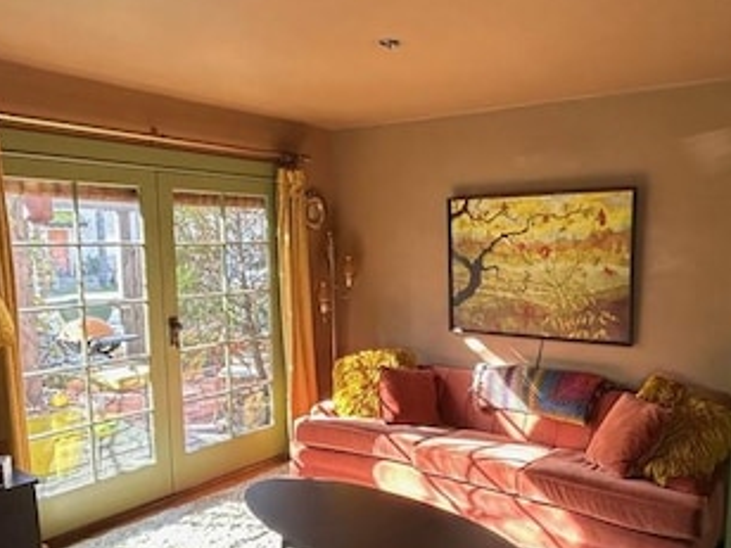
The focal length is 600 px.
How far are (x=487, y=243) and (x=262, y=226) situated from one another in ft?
5.07

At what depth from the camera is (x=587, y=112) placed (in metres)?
3.47

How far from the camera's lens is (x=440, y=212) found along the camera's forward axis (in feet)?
13.6

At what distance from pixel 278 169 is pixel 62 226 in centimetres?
141

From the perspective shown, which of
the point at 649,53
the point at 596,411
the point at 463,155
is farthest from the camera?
the point at 463,155

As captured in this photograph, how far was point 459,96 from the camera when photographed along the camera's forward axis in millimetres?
3544

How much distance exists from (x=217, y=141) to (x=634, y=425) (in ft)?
9.60

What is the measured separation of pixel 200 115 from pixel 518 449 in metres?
2.72

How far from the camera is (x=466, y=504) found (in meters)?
3.07

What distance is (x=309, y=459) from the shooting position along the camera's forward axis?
3.77m

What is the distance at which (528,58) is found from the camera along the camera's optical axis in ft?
9.11

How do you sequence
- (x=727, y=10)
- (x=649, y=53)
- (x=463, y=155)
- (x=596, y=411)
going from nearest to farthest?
(x=727, y=10) → (x=649, y=53) → (x=596, y=411) → (x=463, y=155)

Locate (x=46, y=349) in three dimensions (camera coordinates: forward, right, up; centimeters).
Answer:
(325, -159, -41)

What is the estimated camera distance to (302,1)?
2.20 m

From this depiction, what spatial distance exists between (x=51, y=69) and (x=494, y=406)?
2.95m

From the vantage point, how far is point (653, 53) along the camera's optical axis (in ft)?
8.65

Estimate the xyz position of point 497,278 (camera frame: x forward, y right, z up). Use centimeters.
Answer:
(383, 88, -5)

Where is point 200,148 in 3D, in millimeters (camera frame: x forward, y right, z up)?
(3823, -946, 725)

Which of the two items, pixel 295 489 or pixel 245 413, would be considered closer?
pixel 295 489

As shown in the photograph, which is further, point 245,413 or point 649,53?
point 245,413

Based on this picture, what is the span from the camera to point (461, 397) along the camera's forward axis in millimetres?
3745

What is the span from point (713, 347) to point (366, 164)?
8.70 ft
